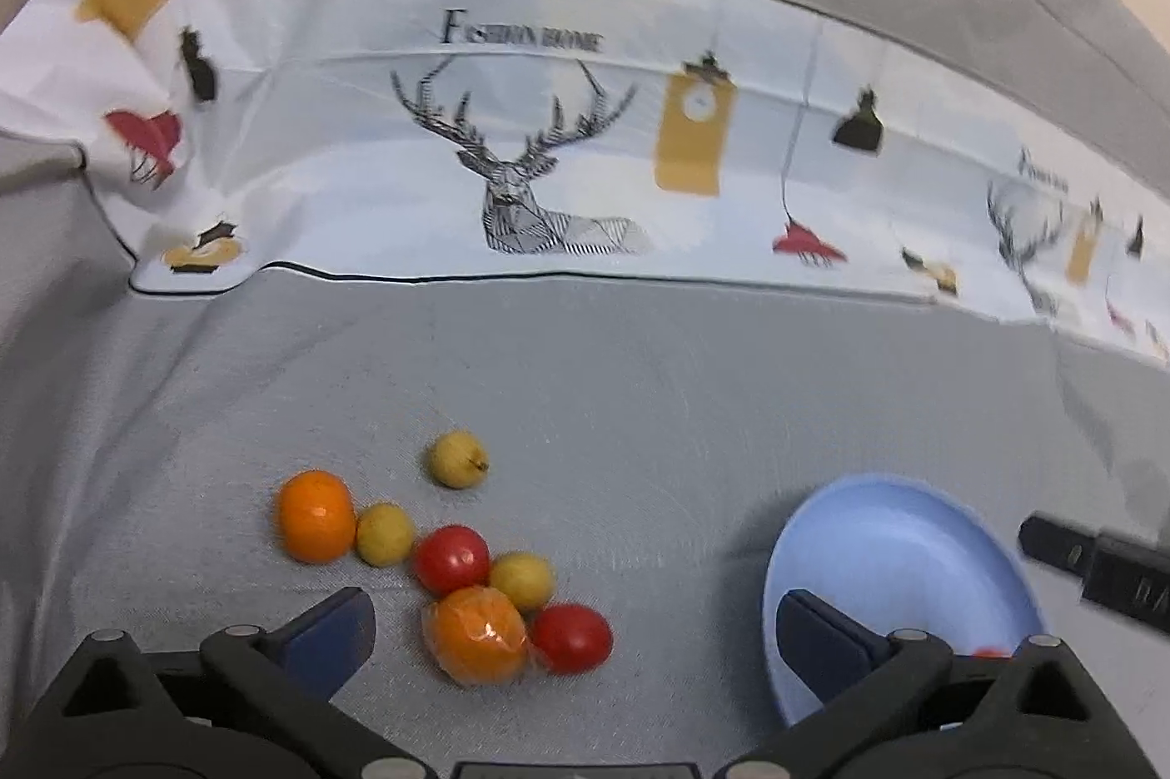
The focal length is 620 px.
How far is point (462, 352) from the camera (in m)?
0.346
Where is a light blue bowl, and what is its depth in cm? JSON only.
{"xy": [885, 548], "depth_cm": 31.8}
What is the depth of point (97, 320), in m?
0.271
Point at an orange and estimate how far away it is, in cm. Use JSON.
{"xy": [316, 513], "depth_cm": 23.4}
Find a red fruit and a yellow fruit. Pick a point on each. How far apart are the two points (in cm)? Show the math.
Red fruit: pixel (570, 637), depth ≈ 24.0 cm
Yellow fruit: pixel (385, 533), depth ≈ 25.0 cm
Difference in the image plane ≈ 8.8 cm
Depth difference = 25.0 - 24.0 = 1.0 cm
Straight-line distance = sqrt(difference in the image plane^2 + depth difference^2) = sqrt(8.8^2 + 1.0^2) = 8.9 cm
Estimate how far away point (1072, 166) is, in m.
0.539
